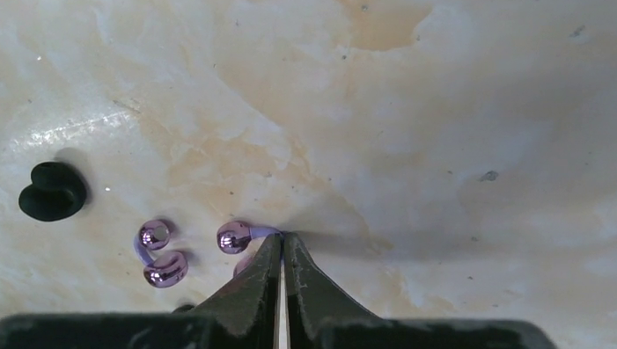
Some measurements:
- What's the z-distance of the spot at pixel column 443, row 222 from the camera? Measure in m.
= 0.133
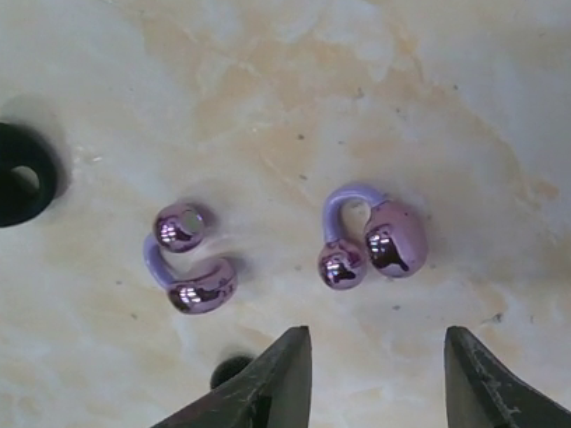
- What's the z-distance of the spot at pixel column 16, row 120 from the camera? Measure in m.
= 0.165
